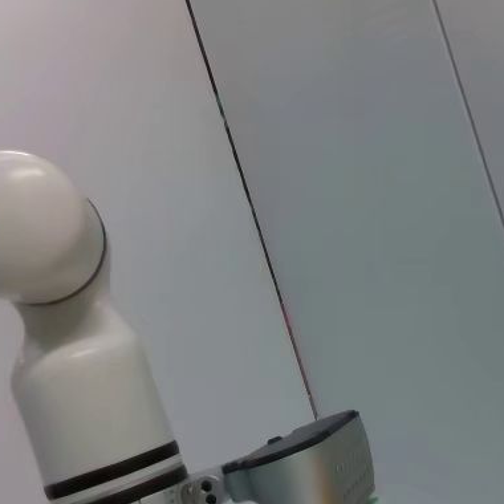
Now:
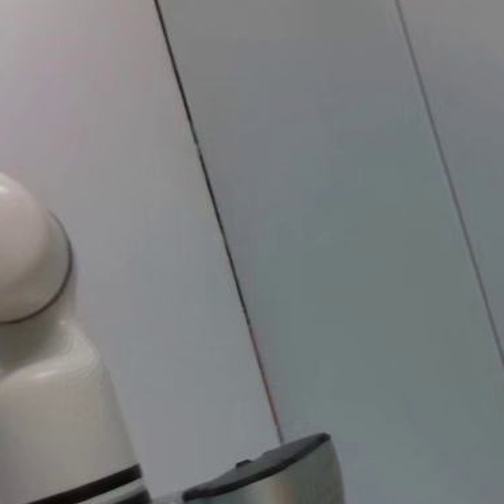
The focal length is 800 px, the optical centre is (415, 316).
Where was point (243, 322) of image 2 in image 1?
[273, 300]
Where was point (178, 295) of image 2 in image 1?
[209, 274]
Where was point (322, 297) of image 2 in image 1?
[352, 271]
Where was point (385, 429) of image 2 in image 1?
[418, 399]
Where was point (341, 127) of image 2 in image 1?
[365, 99]
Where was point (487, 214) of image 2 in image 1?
out of view
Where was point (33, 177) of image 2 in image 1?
[63, 160]
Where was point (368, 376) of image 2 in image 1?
[399, 347]
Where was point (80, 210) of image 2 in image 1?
[110, 192]
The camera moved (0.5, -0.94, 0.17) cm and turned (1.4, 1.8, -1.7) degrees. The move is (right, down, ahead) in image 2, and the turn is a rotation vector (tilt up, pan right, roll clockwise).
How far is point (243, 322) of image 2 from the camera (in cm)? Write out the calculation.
Same point in image 1: (273, 300)
Lens distortion: small
With the camera's turn undone = (273, 300) rotated by (-1.4, -1.8, 1.7) degrees = (247, 315)
Parallax in y = 315 - 322 = -7 px, too small to triangulate
Depth ≈ 94.3 cm
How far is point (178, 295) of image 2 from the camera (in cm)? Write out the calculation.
Same point in image 1: (209, 274)
Lens distortion: small
With the camera's turn undone = (209, 274) rotated by (-1.4, -1.8, 1.7) degrees = (183, 287)
Parallax in y = 287 - 295 = -8 px, too small to triangulate
Depth ≈ 90.3 cm
